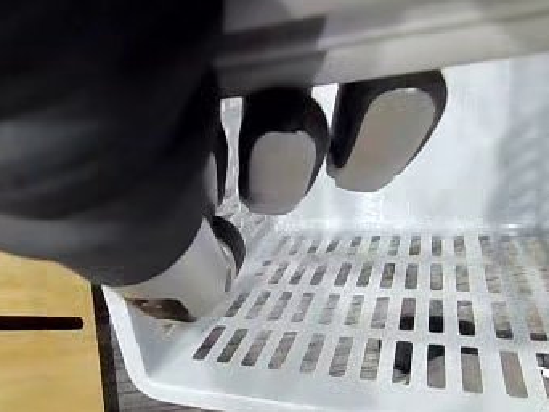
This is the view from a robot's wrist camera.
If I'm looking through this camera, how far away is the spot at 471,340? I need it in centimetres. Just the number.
25.3

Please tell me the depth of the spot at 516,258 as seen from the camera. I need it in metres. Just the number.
0.317

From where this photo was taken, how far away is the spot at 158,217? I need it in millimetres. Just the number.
76

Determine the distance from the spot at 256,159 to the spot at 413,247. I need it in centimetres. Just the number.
26.3

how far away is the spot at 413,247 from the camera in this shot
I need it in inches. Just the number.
13.5

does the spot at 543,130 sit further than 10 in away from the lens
yes

